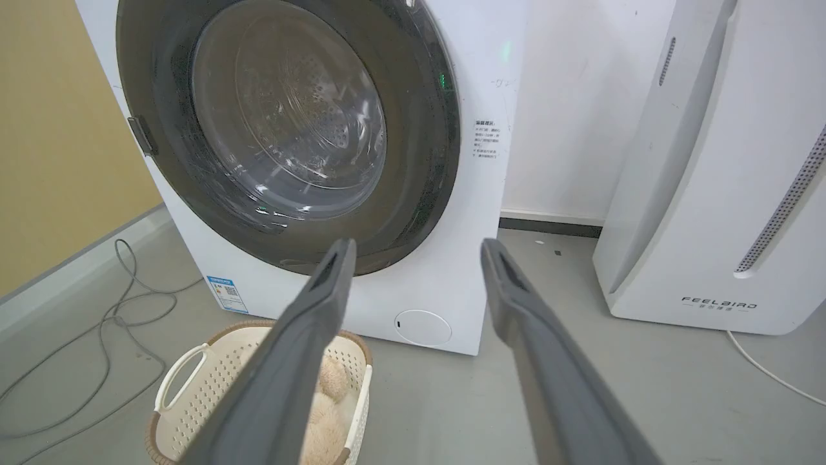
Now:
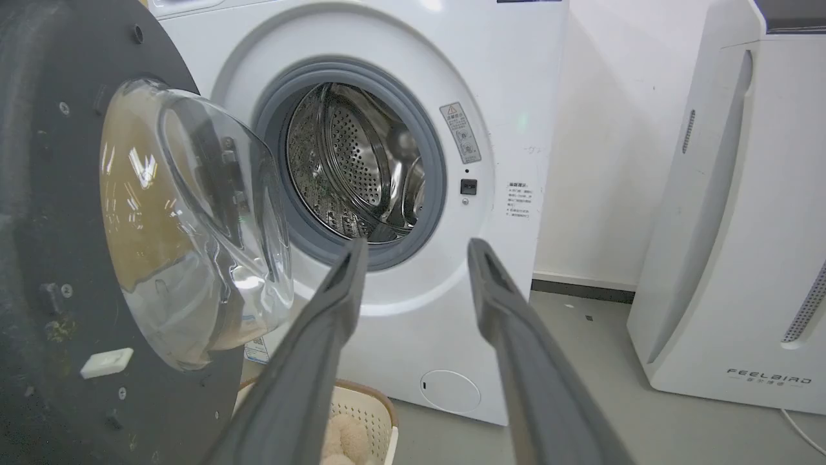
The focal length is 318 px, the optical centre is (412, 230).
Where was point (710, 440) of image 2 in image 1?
[661, 360]
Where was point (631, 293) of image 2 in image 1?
[598, 228]
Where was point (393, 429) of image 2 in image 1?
[368, 367]
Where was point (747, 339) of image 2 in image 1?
[703, 270]
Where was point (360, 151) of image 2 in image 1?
[322, 88]
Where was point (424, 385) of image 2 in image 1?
[399, 323]
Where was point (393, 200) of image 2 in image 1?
[362, 141]
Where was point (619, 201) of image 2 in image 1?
[593, 137]
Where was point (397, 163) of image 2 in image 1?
[363, 100]
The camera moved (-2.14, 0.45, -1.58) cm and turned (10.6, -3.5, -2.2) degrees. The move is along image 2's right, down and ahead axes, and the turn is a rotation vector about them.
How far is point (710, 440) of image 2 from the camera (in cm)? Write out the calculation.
In image 1: (661, 360)
Lens distortion: too large to triangulate
Depth ≈ 55.6 cm
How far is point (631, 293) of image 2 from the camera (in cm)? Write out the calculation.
In image 1: (598, 228)
Lens distortion: small
Without the rotation = (598, 228) rotated by (-10.6, 3.5, 2.2) degrees = (628, 297)
Disparity in y = 297 - 293 = 4 px, too small to triangulate
Depth ≈ 91.7 cm
